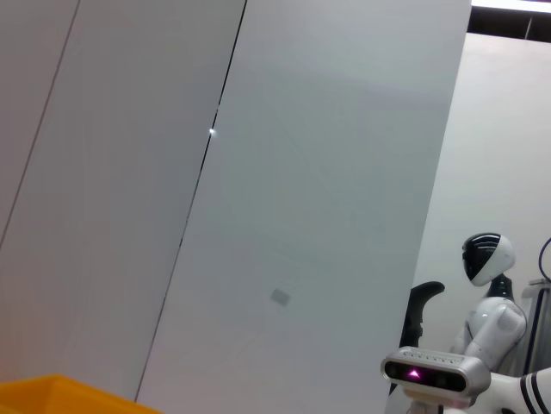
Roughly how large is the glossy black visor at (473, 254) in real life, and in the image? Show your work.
Physical size: about 16.7 cm
Opposite edges: (464, 267), (490, 233)
Size in pixels = sqrt((490 - 464)^2 + (267 - 233)^2) = 43 px
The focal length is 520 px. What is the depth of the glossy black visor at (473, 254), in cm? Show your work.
Distance = focal length * physical size / size in pixels = 520 * 16.7 / 43 = 202.0 cm
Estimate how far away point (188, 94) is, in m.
0.854
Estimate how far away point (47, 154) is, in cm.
57.3
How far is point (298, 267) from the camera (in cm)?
89.1
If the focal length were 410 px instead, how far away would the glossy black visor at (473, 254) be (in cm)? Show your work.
Distance = focal length * physical size / size in pixels = 410 * 16.7 / 43 = 159.2 cm
